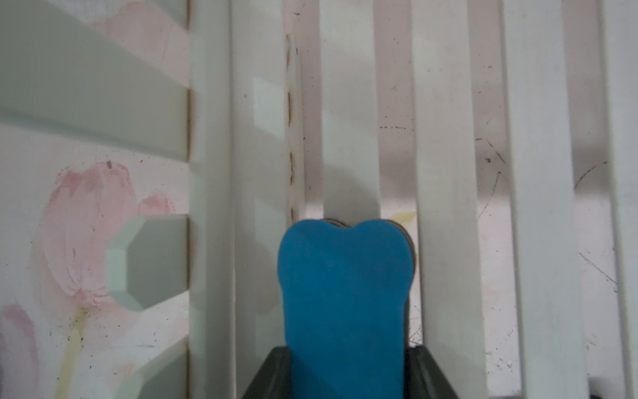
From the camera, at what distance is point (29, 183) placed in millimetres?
286

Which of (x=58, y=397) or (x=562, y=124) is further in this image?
(x=58, y=397)

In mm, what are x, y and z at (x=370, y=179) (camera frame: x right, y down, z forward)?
(18, -6, 106)

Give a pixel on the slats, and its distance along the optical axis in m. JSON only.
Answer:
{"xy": [540, 201], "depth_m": 0.096}

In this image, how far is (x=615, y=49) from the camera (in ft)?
0.302

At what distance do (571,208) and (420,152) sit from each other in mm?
50

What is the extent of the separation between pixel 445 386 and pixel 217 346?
0.069m

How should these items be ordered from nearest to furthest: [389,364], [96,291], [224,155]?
[389,364], [224,155], [96,291]

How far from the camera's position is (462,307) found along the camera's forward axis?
100mm

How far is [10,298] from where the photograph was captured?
288 millimetres

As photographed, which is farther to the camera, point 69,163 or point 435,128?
point 69,163

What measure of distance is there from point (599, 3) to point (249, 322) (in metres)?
0.153

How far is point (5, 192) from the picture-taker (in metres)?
0.289

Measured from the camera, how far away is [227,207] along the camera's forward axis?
112 millimetres

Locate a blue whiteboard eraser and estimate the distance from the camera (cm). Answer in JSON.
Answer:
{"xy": [344, 301], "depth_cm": 8.8}

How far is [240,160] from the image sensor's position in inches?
4.48

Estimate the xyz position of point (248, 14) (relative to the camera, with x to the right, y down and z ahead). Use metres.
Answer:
(-0.024, -0.061, 0.113)

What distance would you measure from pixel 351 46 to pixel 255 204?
0.198ft

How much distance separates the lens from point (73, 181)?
0.279 m
